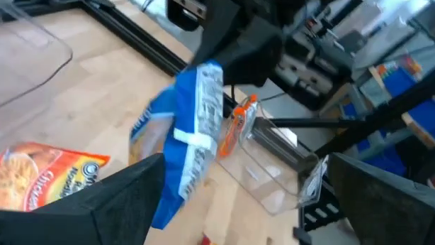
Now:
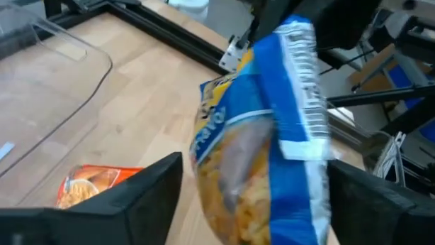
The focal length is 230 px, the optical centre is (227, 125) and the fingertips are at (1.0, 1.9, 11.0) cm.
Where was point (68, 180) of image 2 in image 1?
[8, 153]
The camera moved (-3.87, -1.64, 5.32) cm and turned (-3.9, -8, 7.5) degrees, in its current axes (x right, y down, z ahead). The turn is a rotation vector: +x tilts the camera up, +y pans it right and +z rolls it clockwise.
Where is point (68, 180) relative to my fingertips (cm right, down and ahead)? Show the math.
In image 1: (8, 153)
Lens distortion: small
With the camera's turn undone = (8, 153) rotated by (3.9, 8, -7.5) degrees = (68, 158)
Shift in y = 158 - 180 = -22 px
Pixels from centre = 158 - 125 = 33 px
Depth = (focal length * move down - pixels from centre * move ahead) / shift = (230 * (-1.64) - 33 * 5.32) / (-22) = (-377.2 - 175.56) / (-22) = -552.76 / (-22) = 25.1 cm
Right of the camera: about -17.6 cm
Down from the camera: about 6.1 cm
From the fingertips = (right, down, depth) - fingertips = (-17.6, 6.1, 25.1) - (1.0, 1.9, 11.0) = (-18.6, 4.2, 14.1) cm
Between the fingers? no
